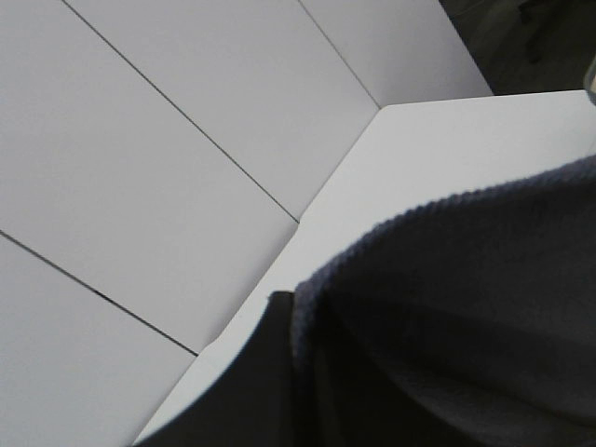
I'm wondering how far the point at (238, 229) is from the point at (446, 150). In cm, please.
50.6
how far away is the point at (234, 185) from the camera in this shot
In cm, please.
108.9
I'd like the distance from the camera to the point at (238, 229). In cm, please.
110.6
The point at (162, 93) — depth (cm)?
96.3
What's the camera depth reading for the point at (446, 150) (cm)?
98.3
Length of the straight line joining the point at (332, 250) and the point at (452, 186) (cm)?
28.8
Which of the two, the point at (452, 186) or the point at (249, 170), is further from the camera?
point at (249, 170)
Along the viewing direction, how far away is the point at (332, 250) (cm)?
102.1
